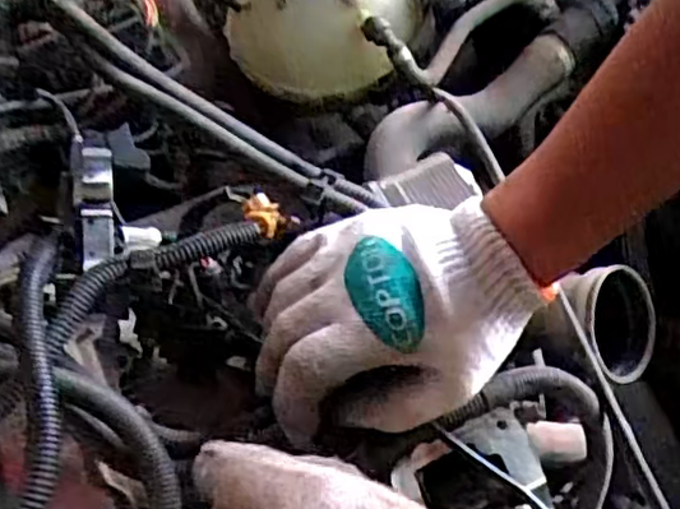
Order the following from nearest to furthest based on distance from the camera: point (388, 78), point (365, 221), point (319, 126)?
point (365, 221)
point (388, 78)
point (319, 126)

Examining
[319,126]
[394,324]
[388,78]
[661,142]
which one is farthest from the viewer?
[319,126]

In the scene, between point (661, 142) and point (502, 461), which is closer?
point (661, 142)

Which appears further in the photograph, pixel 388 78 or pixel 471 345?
pixel 388 78

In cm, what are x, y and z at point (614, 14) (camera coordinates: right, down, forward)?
(24.7, -21.7, 69.7)

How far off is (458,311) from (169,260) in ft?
0.523

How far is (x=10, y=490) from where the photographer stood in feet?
1.343

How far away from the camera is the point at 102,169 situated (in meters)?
0.466

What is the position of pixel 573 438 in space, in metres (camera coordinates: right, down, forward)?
(0.158, 0.124, 0.523)

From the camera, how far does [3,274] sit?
0.607 m

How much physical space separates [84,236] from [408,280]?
0.586ft

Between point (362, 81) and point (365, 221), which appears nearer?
point (365, 221)

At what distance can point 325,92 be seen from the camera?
70.2 cm

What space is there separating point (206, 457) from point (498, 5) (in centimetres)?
51.8

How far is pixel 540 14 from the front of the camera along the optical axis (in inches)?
27.52

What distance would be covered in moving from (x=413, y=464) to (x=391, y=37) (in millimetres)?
362

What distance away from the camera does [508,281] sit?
0.404 meters

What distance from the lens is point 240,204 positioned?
1.590 feet

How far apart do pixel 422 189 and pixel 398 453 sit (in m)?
0.171

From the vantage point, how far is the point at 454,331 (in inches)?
15.58

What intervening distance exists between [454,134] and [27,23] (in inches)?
13.04

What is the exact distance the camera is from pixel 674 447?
0.696 m

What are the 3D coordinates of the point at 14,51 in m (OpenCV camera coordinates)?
(-0.244, -0.153, 0.624)
